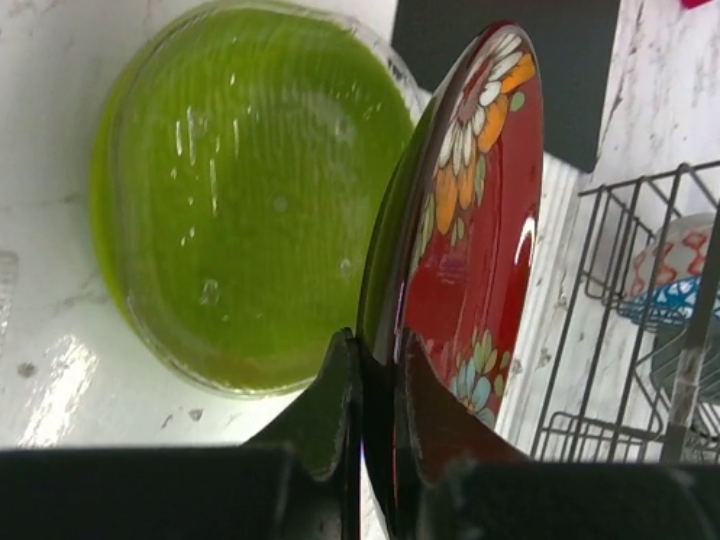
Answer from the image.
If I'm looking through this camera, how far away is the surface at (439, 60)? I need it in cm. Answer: approx. 29.3 centimeters
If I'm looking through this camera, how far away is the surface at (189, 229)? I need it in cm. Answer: approx. 20.3 centimeters
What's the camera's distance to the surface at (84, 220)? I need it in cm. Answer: approx. 19.3 centimeters
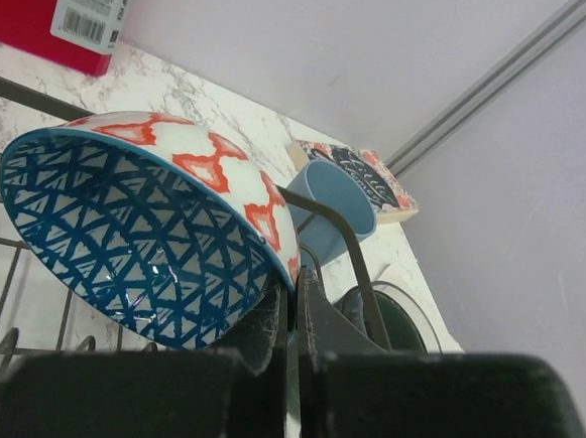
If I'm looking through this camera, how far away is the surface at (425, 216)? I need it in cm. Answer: approx. 65.0 centimeters
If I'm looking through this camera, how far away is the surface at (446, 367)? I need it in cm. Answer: approx. 3.4 centimeters
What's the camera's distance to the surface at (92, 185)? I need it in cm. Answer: approx. 16.5 centimeters
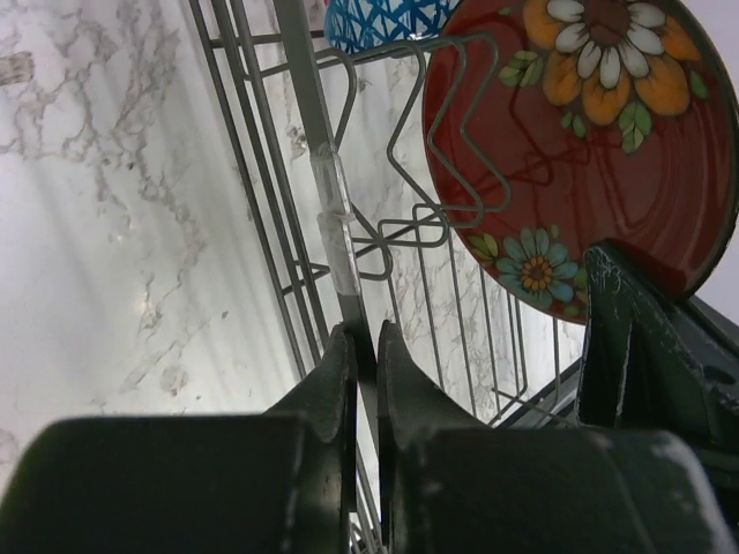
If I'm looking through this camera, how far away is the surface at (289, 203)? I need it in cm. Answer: approx. 23.8 centimeters
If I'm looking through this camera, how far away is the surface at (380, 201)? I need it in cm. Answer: approx. 28.3 centimeters
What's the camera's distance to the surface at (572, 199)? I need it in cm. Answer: approx. 20.3 centimeters
